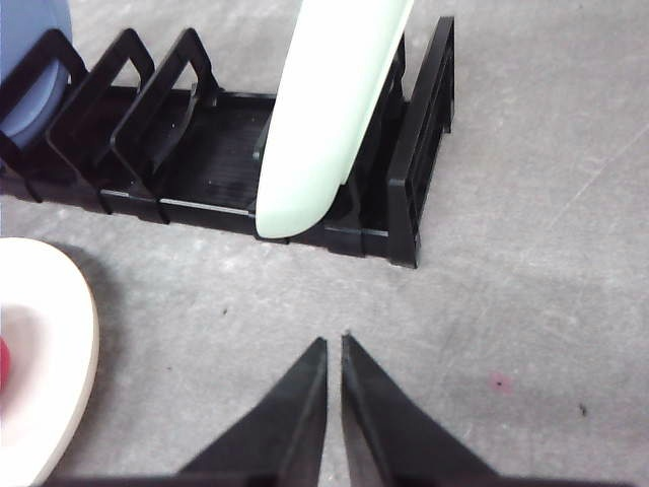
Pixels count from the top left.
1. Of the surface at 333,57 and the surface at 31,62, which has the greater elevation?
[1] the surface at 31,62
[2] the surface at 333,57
[2] the surface at 333,57
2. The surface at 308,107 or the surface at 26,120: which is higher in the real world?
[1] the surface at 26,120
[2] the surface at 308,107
[2] the surface at 308,107
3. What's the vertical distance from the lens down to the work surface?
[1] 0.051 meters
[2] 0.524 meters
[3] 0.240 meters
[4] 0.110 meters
[3] 0.240 meters
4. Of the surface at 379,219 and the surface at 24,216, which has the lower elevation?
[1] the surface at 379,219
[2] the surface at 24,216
[2] the surface at 24,216
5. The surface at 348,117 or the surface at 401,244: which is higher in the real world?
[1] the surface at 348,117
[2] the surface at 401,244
[1] the surface at 348,117
